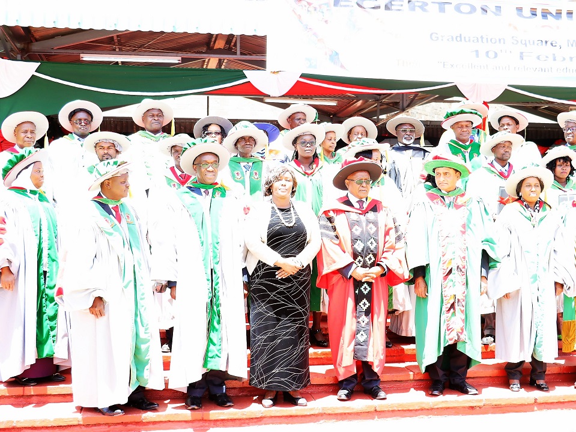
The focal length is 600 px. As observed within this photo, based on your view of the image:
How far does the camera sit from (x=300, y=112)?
6.49 meters

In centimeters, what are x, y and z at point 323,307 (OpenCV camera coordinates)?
(33, 86, 558)

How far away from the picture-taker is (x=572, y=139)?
19.9ft

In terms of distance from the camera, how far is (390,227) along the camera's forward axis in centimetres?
495

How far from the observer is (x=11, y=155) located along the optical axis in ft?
16.6

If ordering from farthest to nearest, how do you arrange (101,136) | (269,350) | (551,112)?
(551,112) > (101,136) > (269,350)

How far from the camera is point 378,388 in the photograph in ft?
16.0

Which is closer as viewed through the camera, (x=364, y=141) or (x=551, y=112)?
(x=364, y=141)

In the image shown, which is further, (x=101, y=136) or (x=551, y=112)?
(x=551, y=112)

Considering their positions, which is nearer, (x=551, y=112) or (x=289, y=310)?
(x=289, y=310)

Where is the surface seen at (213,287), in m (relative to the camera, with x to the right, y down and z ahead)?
(-0.59, 0.57, 4.78)

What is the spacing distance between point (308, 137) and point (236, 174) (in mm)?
795

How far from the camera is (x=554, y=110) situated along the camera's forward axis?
45.7 feet

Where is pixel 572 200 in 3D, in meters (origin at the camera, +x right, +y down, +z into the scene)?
(2.73, -0.14, 5.61)

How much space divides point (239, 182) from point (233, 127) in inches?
28.6

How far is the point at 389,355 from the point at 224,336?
1754 mm

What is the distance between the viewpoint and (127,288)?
4.47 metres

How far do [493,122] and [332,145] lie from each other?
2.00 metres

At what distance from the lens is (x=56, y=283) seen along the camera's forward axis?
479 centimetres

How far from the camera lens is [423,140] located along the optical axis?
6.93 m

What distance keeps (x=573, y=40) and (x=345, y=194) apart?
14.3ft

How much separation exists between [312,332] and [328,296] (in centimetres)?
92

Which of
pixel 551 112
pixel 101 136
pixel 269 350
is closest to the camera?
pixel 269 350
